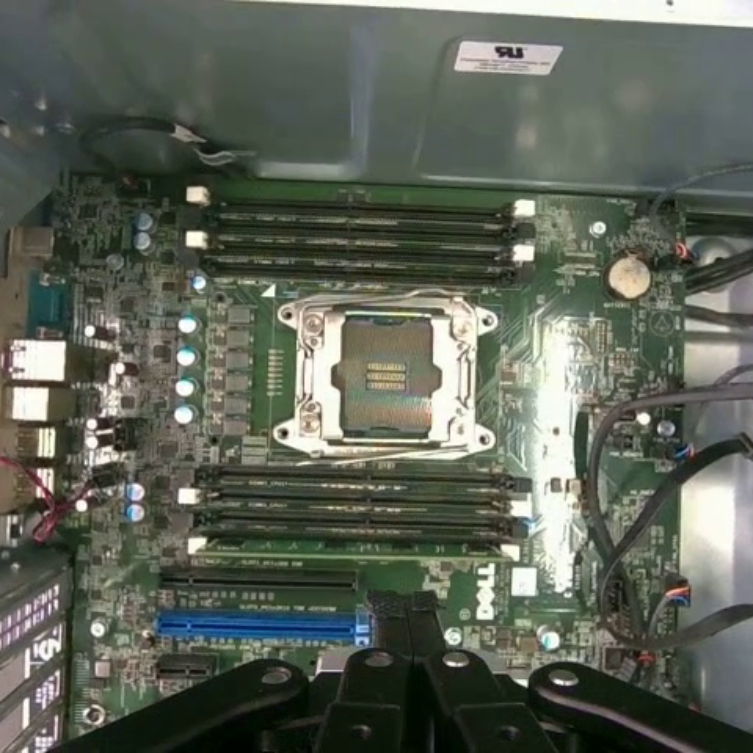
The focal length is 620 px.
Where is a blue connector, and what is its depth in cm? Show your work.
Location: (258, 625)
Edge pixels: (156, 623), (356, 628)
Span in the image = sqrt((356 - 156)^2 + (628 - 623)^2) = 200 px
Physical span: about 9.3 cm
Distance from the camera = focal length * physical span / span in the image = 620 * 9.3 / 200 = 28.8 cm
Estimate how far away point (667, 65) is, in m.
0.182
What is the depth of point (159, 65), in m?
0.199
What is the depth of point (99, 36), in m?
0.183
